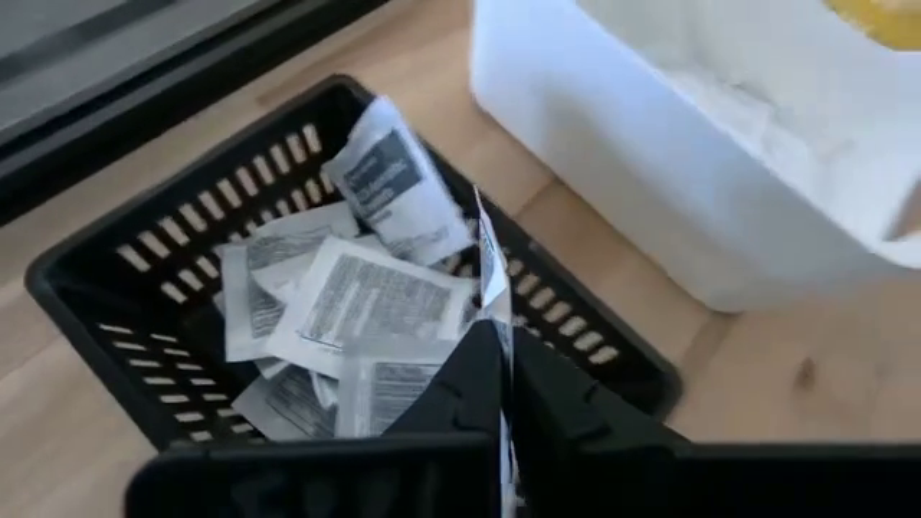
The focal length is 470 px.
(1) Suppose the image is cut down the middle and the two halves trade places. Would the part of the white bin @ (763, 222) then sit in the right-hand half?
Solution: No.
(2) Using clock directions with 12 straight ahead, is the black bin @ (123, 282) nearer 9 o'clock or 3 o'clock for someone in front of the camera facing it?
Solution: 3 o'clock.
